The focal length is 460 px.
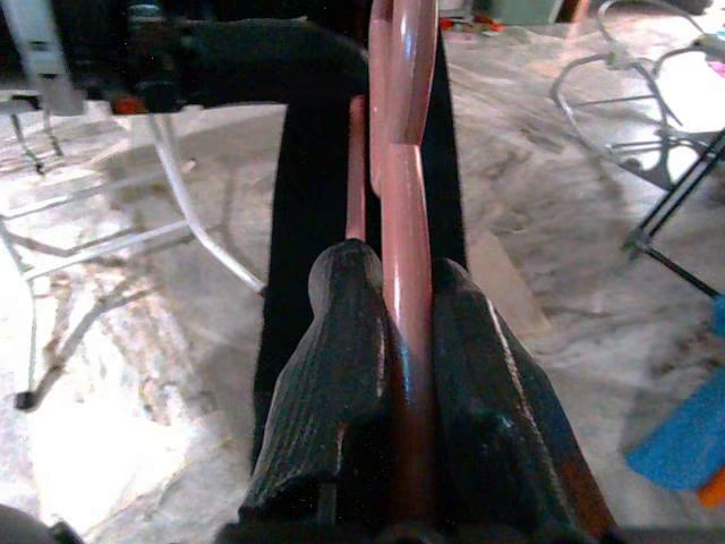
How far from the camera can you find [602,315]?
103.5cm

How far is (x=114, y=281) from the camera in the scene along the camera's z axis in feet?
3.443

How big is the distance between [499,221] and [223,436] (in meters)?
0.857

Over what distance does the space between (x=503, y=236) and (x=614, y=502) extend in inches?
25.29

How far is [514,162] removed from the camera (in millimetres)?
1437

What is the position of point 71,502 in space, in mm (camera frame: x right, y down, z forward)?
(-475, 381, 750)

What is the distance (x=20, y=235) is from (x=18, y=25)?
1265mm

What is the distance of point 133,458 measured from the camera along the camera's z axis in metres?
0.795

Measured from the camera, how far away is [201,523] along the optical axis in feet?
2.402

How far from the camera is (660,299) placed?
1.072 m

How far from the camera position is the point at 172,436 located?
2.695ft

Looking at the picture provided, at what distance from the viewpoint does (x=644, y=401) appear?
35.36 inches

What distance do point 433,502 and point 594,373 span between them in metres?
1.000

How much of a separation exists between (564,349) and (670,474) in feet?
0.896

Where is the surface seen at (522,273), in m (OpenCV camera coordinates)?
(0.384, 0.013, 1.113)

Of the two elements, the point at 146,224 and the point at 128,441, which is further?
the point at 146,224

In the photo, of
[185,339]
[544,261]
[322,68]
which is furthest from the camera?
[544,261]

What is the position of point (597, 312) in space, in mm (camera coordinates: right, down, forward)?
(529, 99, 1042)

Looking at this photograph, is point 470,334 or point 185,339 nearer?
point 470,334

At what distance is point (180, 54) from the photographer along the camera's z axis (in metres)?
0.144

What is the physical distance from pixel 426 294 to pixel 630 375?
103.2 cm

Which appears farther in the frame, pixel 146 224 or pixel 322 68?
pixel 146 224

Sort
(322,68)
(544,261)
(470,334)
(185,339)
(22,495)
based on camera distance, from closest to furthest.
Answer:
(470,334) < (322,68) < (22,495) < (185,339) < (544,261)
